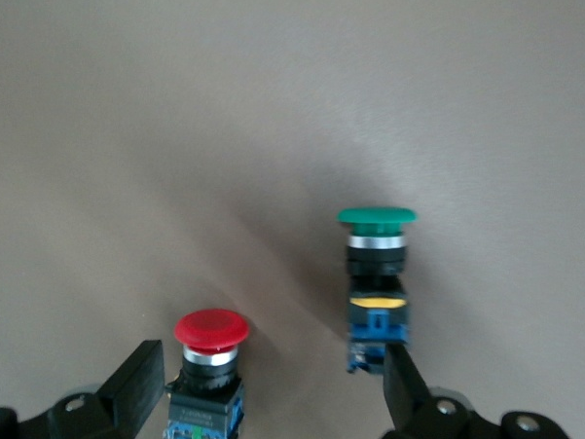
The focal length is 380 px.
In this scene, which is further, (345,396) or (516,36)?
(345,396)

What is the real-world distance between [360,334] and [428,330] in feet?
0.162

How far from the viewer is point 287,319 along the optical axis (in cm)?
21.6

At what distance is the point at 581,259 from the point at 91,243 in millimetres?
274

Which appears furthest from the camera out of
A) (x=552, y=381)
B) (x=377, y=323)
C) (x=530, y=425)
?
(x=552, y=381)

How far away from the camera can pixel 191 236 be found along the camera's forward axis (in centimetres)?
22.2

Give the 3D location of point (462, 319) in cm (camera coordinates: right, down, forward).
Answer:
(9.2, 5.4, 20.0)

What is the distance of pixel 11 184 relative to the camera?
0.238 m

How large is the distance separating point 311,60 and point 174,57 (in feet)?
0.258

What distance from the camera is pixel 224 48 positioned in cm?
20.9

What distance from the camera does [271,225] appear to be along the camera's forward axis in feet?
0.698

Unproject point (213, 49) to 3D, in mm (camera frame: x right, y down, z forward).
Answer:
(-44, -95, 210)

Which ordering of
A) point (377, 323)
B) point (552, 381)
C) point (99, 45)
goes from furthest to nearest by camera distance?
point (99, 45) → point (552, 381) → point (377, 323)

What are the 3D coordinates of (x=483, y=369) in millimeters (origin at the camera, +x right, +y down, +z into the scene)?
(103, 81, 200)

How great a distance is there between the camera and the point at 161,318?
23.0cm

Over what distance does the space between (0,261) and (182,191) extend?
0.132 m

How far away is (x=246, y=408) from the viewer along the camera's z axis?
0.741ft

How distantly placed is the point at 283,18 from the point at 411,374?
18.4cm

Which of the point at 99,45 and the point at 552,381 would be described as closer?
the point at 552,381

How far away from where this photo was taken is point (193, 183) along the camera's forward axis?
0.218 meters

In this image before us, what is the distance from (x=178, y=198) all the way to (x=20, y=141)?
108 mm

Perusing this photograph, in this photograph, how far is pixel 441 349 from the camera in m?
0.203
